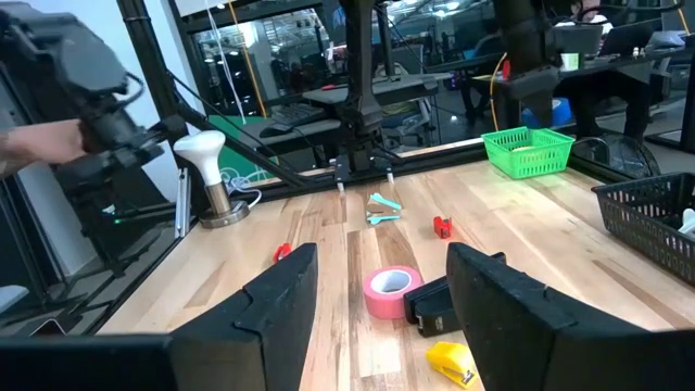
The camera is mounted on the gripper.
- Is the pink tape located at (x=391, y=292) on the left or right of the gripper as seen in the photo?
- right
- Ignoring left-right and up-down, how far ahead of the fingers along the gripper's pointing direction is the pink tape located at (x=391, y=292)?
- 0.199 meters
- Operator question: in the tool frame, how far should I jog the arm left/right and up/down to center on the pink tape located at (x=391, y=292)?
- right: 0.025 meters; down: 0.155 meters
